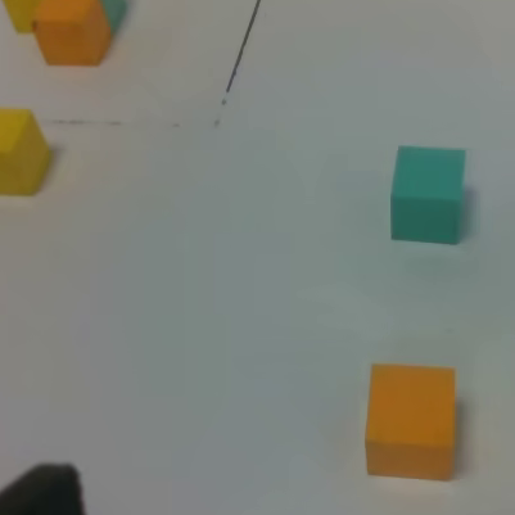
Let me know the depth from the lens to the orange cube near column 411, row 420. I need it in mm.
Roughly 356 mm
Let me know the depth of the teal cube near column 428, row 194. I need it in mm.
Roughly 441 mm
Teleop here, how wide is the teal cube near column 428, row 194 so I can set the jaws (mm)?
Roughly 40 mm
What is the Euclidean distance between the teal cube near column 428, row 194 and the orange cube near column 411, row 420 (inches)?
Roughly 6 in
